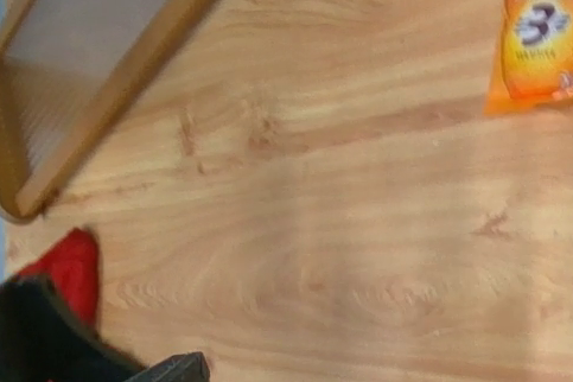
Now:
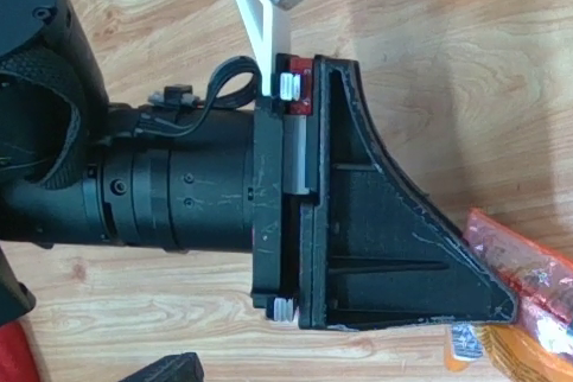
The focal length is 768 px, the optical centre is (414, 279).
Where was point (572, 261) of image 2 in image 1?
out of view
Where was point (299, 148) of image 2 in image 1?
moved
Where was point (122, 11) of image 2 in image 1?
[280, 124]
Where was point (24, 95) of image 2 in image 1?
moved
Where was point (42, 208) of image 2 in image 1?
moved
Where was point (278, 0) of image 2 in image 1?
moved
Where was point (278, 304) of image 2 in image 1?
moved
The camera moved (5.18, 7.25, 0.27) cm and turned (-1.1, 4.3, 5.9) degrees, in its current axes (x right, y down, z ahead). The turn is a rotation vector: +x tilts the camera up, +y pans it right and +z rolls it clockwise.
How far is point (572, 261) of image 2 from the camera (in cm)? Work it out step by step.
Same point in image 1: out of view, so can't triangulate
Depth by eye ≈ 31.5 cm
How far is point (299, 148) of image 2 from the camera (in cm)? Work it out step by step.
Same point in image 1: it moved, so can't triangulate
Depth by eye ≈ 26.5 cm
